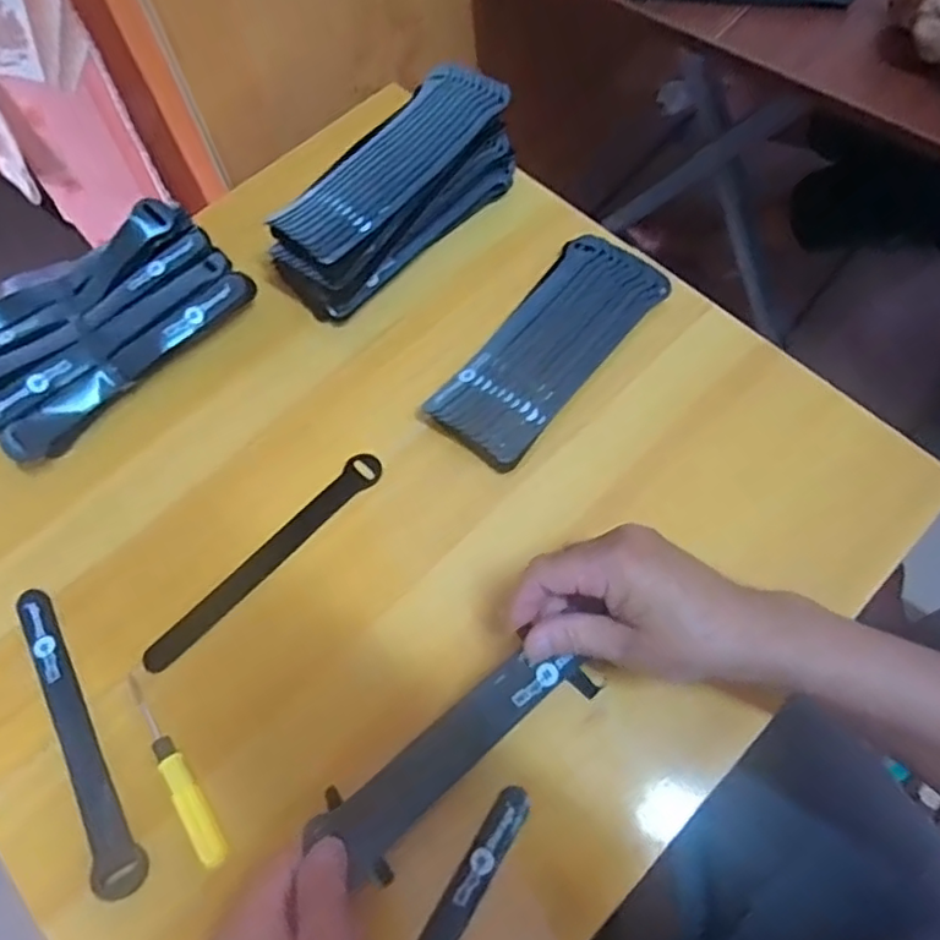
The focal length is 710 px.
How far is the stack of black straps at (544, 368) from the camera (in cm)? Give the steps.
Opposite edges: (631, 253), (462, 443)
Physical size across the line of sight ≈ 19.1 cm
Size in the image = √((631 - 462)² + (443 - 253)²) = 254 px
Depth = focal length × physical size / size in the image = 710 × 19.1 / 254 = 53.4 cm
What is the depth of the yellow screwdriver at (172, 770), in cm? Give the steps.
Opposite edges: (129, 674), (219, 865)
Physical size across the line of sight ≈ 12.5 cm
Size in the image = √((219 - 129)² + (865 - 674)²) = 211 px
Depth = focal length × physical size / size in the image = 710 × 12.5 / 211 = 42.1 cm
